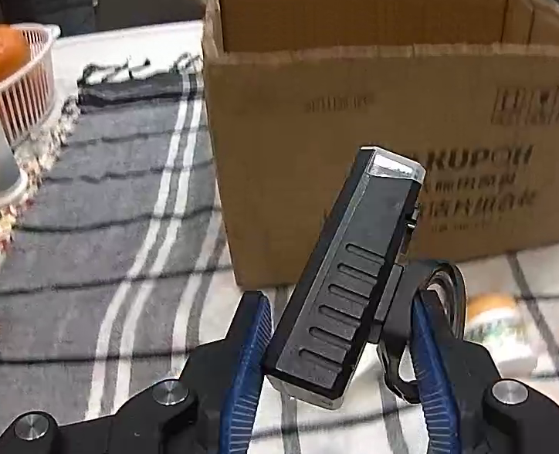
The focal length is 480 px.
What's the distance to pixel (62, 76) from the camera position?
about 54.8cm
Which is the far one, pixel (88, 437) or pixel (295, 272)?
pixel (295, 272)
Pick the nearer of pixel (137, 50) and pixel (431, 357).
pixel (431, 357)
